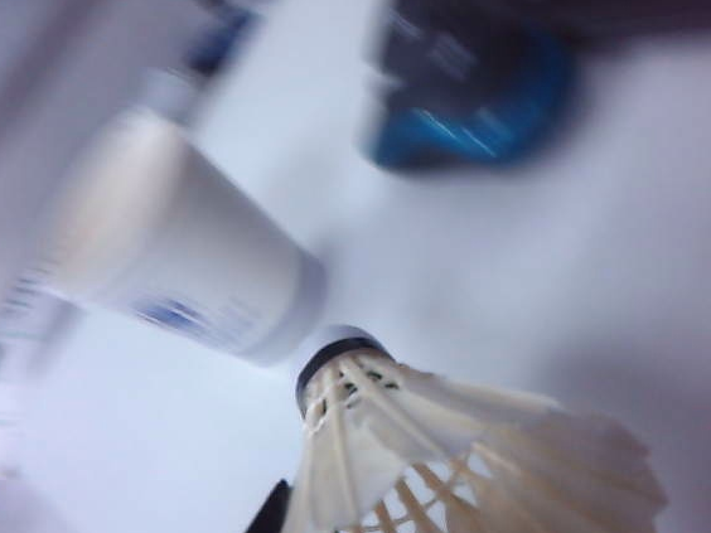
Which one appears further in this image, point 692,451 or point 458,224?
point 458,224

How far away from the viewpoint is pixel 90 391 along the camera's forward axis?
356 mm

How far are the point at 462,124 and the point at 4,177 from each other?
0.531 metres

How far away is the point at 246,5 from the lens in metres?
0.650

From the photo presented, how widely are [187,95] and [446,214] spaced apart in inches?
16.64

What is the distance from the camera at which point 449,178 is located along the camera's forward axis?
0.798 feet

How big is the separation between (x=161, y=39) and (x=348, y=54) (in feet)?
1.247

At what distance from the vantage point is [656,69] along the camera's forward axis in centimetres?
20.1

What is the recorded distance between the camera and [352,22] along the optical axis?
0.382 metres

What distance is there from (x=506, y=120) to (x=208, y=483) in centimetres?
18.9

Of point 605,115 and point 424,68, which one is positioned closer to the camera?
point 605,115

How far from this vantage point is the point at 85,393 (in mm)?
357

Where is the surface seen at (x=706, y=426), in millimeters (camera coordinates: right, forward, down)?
(85, 140, 39)

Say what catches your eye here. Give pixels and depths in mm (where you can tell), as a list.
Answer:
- badminton (451,458)
- cup (187,262): 186 mm

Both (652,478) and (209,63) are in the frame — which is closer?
(652,478)

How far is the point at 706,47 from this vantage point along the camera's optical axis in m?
0.192

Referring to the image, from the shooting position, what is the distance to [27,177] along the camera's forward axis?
0.582m

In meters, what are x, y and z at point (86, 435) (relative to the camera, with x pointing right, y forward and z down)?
(-0.154, 0.330, 0.097)
